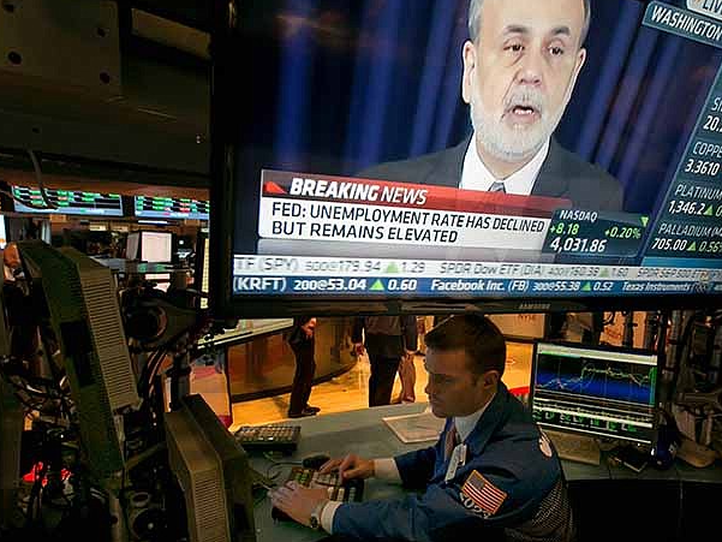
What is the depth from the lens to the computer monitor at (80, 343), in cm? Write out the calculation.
Edge pixels: (40, 241), (115, 476)
True span parallel to the image plane ≈ 40.0 cm
Apparent span = √((115 - 40)² + (476 - 241)²) = 247 px
Focal length ≈ 440 px
Distance from the camera = focal length × true span / apparent span = 440 × 40.0 / 247 = 71.3 cm
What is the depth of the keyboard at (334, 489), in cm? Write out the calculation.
Edge pixels: (287, 480), (363, 494)
True span parallel to the image plane ≈ 24.4 cm
Apparent span = √((363 - 287)² + (494 - 480)²) = 77 px
Distance from the camera = focal length × true span / apparent span = 440 × 24.4 / 77 = 139.4 cm
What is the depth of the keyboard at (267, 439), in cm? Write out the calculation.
Edge pixels: (233, 435), (299, 439)
True span parallel to the image plane ≈ 25.0 cm
Apparent span = √((299 - 233)² + (439 - 435)²) = 66 px
Distance from the camera = focal length × true span / apparent span = 440 × 25.0 / 66 = 166.7 cm
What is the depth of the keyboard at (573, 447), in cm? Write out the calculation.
Edge pixels: (548, 437), (600, 447)
True span parallel to the image plane ≈ 21.9 cm
Apparent span = √((600 - 548)² + (447 - 437)²) = 53 px
Distance from the camera = focal length × true span / apparent span = 440 × 21.9 / 53 = 181.8 cm
